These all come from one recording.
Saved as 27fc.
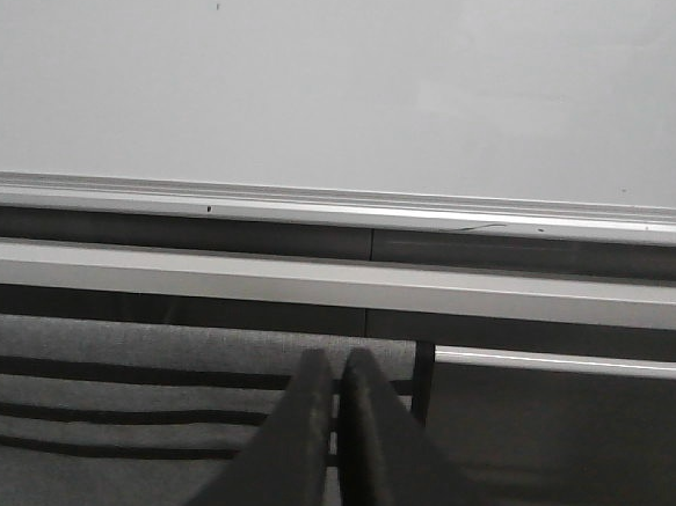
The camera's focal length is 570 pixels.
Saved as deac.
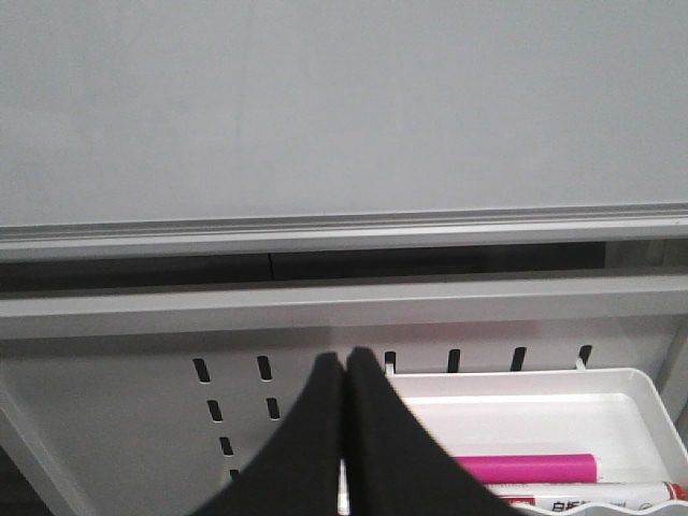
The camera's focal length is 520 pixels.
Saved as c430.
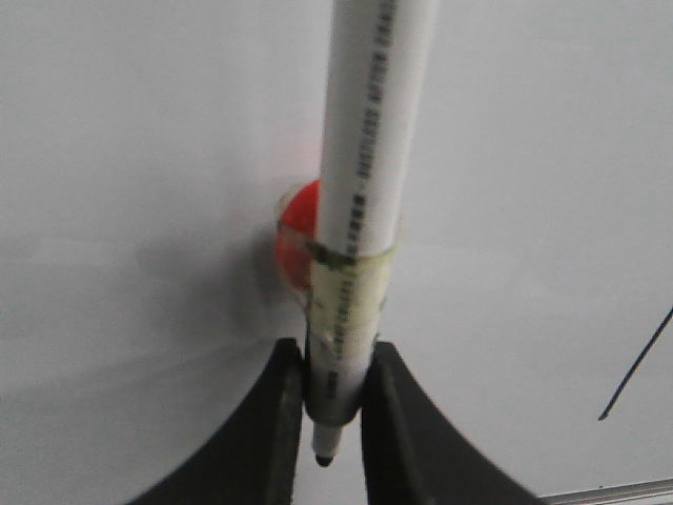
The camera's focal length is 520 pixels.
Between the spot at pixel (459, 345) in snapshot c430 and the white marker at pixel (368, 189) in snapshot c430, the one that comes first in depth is the white marker at pixel (368, 189) in snapshot c430.
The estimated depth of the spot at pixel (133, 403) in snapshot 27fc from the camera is 373 mm.
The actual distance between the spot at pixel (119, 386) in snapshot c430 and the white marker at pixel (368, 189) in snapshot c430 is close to 90 mm.
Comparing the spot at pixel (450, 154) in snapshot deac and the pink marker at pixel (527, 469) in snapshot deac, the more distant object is the pink marker at pixel (527, 469) in snapshot deac.
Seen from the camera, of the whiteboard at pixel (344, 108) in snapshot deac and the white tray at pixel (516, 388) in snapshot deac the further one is the white tray.
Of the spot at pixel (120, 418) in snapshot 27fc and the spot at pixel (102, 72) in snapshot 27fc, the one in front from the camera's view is the spot at pixel (102, 72) in snapshot 27fc.
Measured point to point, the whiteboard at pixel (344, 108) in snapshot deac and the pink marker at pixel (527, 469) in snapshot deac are 212 mm apart.
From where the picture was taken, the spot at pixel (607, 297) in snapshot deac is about 279 mm away.
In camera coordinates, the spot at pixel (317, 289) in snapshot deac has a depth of 288 mm.
